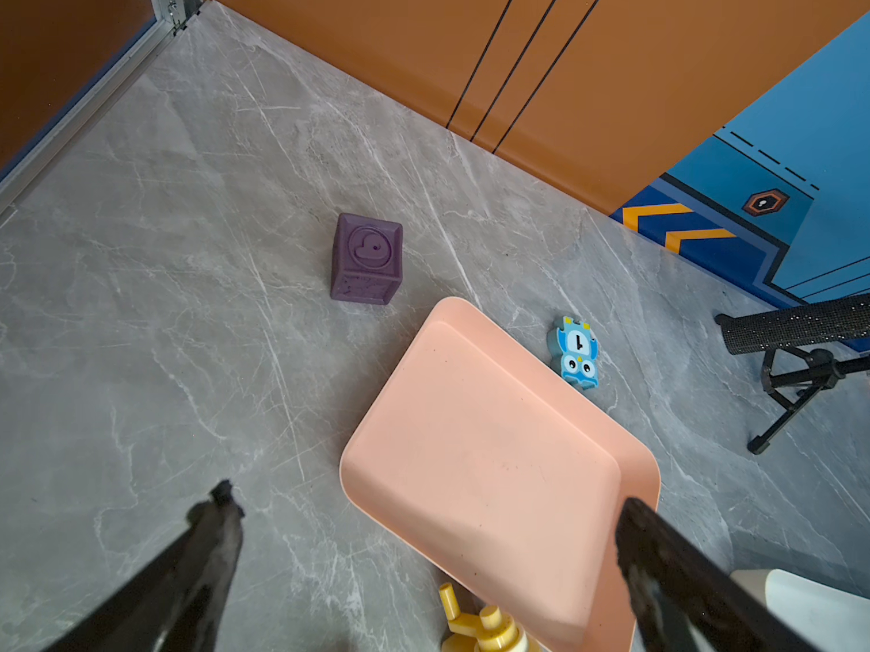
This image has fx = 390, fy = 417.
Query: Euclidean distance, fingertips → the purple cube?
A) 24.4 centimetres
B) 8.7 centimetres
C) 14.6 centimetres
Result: A) 24.4 centimetres
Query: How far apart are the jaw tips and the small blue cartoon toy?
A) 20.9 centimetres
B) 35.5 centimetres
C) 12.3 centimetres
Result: B) 35.5 centimetres
